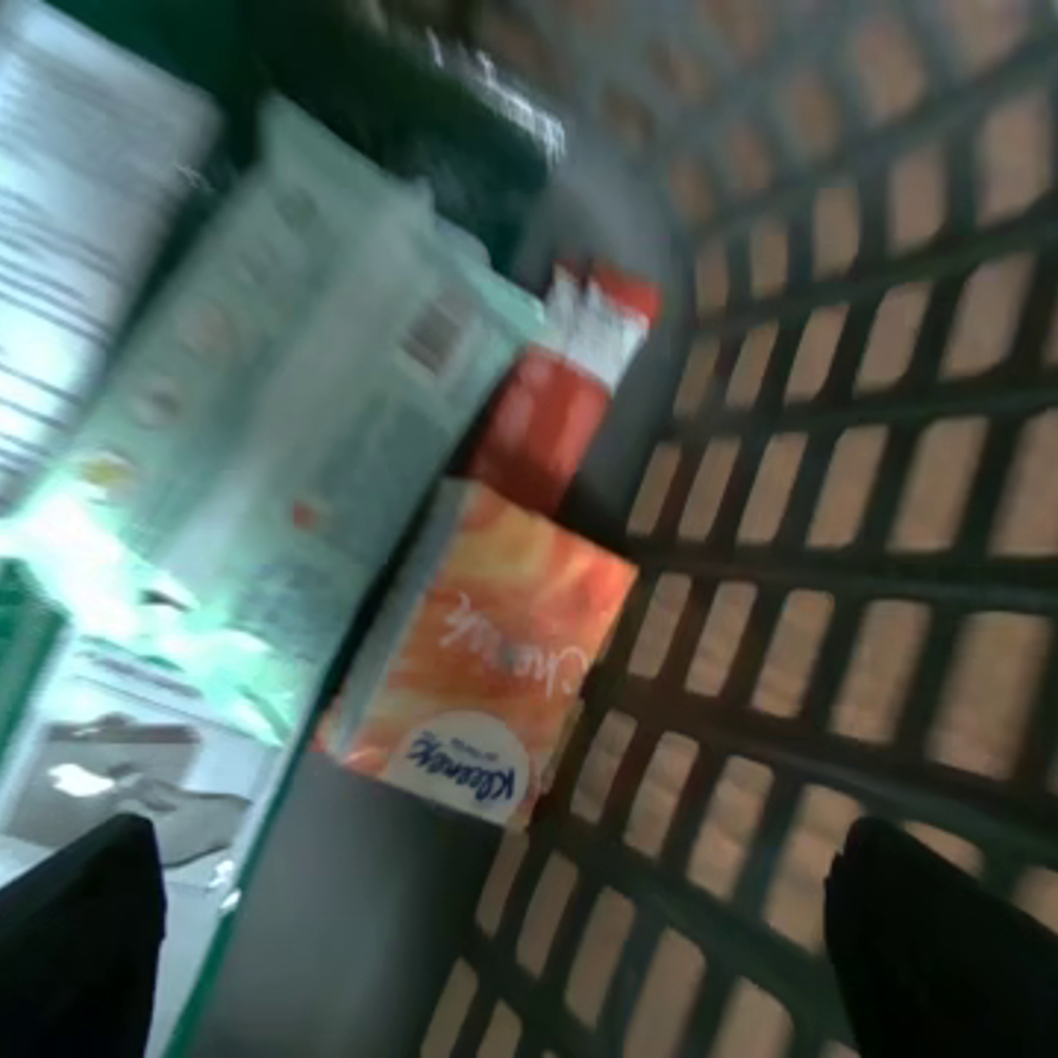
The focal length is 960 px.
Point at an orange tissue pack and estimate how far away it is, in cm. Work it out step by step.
Pixel: (483, 662)
Opposite edges: (413, 792), (551, 526)
Size in the image = sqrt((551 - 413)**2 + (792 - 526)**2) = 300 px
Physical size ~ 7.0 cm
Distance = focal length * physical size / size in the image = 960 * 7.0 / 300 = 22.4 cm
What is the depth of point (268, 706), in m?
0.22
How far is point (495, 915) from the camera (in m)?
0.23
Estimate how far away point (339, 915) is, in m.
0.24
